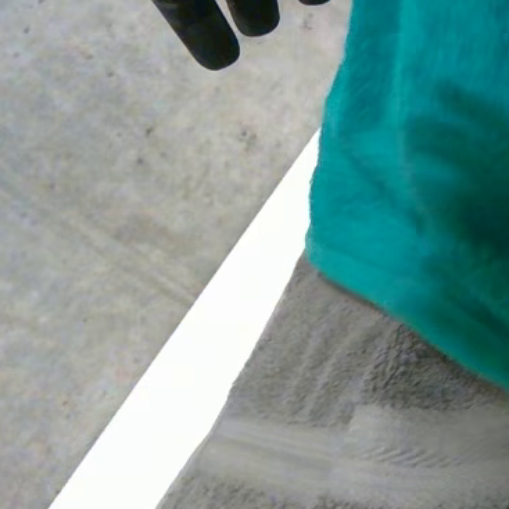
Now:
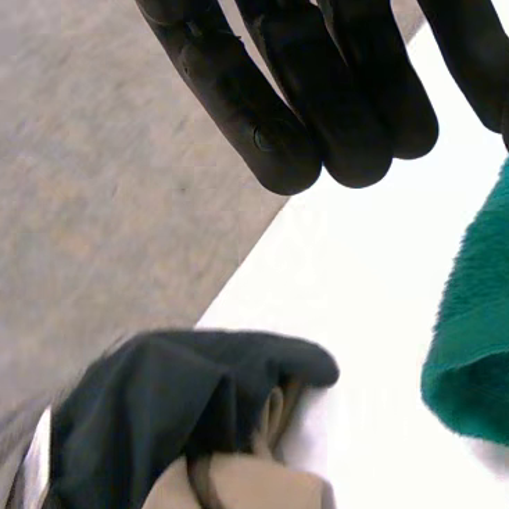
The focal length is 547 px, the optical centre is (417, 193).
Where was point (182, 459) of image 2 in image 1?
out of view
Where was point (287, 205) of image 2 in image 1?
[108, 427]
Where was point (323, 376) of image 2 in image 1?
out of view
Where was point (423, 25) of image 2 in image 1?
[254, 220]
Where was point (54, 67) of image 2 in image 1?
out of view
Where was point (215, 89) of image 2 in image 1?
moved
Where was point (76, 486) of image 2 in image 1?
out of view
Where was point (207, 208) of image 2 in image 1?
[9, 447]
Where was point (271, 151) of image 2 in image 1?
moved
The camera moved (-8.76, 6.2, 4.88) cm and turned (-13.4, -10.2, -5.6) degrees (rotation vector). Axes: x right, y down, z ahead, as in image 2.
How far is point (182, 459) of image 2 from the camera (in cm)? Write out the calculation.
Same point in image 1: out of view, so can't triangulate
Depth by eye: about 21.8 cm
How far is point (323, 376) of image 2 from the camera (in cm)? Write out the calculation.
Same point in image 1: out of view, so can't triangulate
Depth by eye: about 29.7 cm
